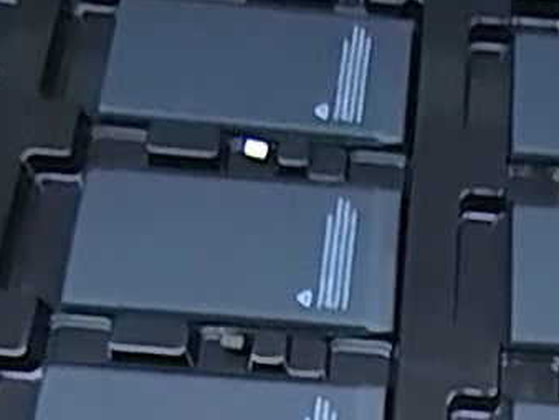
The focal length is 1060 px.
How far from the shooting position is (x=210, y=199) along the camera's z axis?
0.994ft

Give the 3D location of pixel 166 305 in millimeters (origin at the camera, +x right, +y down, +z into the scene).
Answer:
(-30, 25, 284)

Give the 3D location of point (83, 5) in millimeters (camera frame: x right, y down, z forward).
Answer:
(-58, -61, 334)

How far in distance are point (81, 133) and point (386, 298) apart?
10.0cm

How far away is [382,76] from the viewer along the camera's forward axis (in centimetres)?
31.8

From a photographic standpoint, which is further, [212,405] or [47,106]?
[47,106]

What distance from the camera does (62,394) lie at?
27.5 cm

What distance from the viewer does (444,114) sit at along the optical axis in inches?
12.08

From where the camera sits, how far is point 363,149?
308mm

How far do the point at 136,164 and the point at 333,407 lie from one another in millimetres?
91

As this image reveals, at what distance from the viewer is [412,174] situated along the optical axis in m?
0.299

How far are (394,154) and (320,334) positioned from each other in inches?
2.37

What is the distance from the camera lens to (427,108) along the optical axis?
30.7cm

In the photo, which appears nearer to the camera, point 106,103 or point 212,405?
point 212,405

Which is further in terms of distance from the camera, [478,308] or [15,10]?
[15,10]

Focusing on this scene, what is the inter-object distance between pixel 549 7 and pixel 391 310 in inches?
4.42

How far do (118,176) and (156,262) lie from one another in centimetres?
3.0

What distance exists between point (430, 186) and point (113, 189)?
0.089 meters

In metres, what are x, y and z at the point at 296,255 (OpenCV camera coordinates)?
(0.005, 0.013, 0.291)

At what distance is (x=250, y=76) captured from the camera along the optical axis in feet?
1.048

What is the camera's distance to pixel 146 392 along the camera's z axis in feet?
0.903
